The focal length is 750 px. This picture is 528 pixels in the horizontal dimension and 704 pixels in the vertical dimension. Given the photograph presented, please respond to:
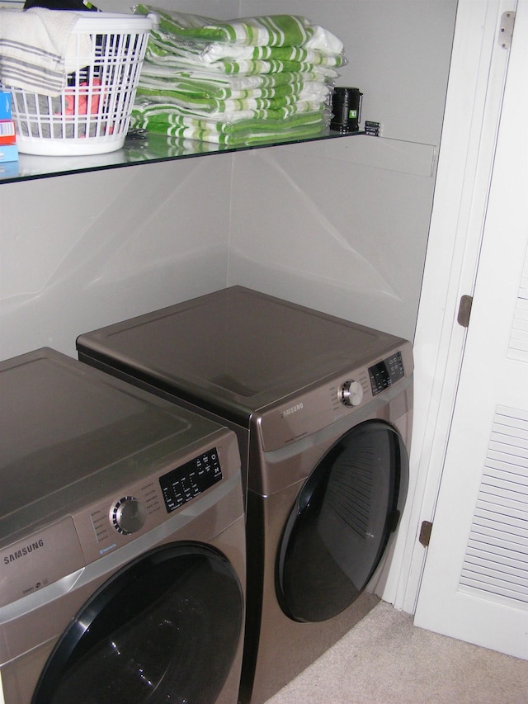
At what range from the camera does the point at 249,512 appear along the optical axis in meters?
1.59

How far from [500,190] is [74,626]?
1305 mm

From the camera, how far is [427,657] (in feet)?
6.98

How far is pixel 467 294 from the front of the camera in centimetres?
190

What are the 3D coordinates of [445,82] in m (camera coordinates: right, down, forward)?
(0.43, -0.64, 1.78)

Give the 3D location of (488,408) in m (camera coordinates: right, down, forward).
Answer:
(0.58, 0.15, 1.94)

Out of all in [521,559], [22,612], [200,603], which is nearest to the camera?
[22,612]

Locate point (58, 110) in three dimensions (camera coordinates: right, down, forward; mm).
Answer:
(-348, -409, 1269)

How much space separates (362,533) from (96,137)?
1173mm

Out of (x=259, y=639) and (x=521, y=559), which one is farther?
(x=521, y=559)

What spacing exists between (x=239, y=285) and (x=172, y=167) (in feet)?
1.48

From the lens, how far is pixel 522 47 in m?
1.64

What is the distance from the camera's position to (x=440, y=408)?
2.03m

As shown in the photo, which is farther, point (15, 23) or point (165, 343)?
point (165, 343)

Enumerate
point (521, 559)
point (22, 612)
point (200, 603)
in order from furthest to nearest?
point (521, 559) > point (200, 603) > point (22, 612)

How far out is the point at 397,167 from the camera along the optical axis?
192 centimetres

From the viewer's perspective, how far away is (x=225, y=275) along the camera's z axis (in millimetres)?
2342

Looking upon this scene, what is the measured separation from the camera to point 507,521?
201cm

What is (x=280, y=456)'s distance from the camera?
5.13ft

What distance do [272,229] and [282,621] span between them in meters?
1.08

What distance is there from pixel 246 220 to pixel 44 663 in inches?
56.0

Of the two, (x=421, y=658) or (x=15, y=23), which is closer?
(x=15, y=23)

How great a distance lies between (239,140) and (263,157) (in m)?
0.55
